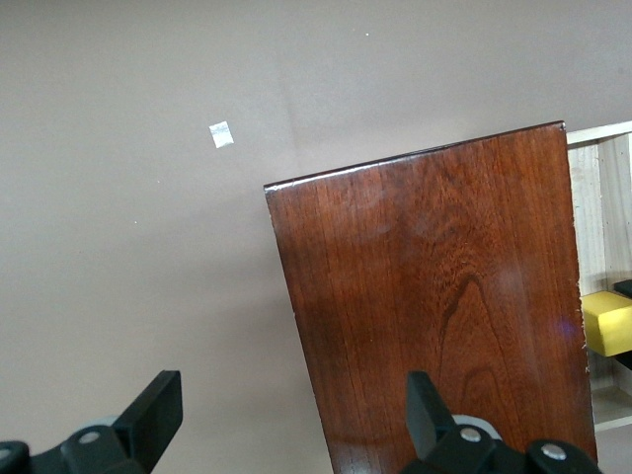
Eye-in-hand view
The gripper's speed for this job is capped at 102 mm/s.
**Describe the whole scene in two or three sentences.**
A large, glossy reddish-brown wooden panel sits at a slight tilt over a plain greyish surface that has a small pale square on it. To the right, part of a light wooden structure is visible with a yellow block in it. Two black gripper fingers reach in from the bottom edge.

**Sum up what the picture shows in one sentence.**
A robot gripper's black fingers are near a shiny reddish-brown wooden panel, with a yellow block and a pale wooden structure beside it.

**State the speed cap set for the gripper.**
The gripper's speed is capped at 102 mm/s.

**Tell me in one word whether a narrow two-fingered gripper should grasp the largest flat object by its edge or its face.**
Edge

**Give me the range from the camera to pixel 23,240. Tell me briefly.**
Looking through the camera, pixel 23,240 is about 0.513m away.

